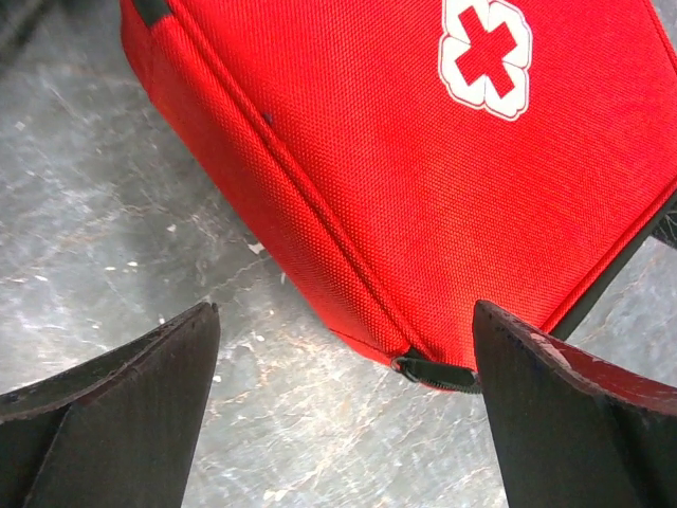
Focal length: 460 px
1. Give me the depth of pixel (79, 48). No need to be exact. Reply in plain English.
Measured from the camera, pixel (79, 48) is 23 cm away.
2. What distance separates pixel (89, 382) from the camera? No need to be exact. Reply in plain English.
Looking through the camera, pixel (89, 382) is about 9 cm away.
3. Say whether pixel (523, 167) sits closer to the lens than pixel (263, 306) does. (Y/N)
Y
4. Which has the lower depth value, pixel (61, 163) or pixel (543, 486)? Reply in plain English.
In the depth comparison of pixel (61, 163) and pixel (543, 486), the closer one is pixel (543, 486).
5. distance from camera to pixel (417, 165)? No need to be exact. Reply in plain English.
Along the camera's viewing axis, pixel (417, 165) is 19 cm out.
